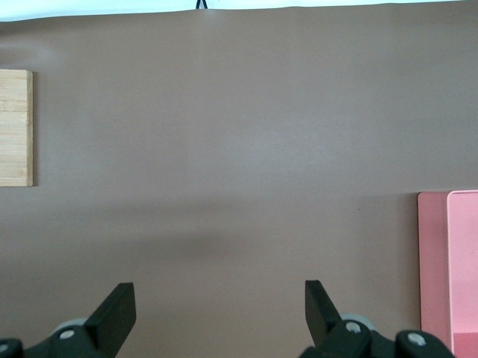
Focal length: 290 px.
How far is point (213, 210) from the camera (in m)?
0.601
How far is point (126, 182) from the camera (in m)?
0.601
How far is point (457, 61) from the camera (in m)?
0.591
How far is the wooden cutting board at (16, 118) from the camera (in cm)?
59.0
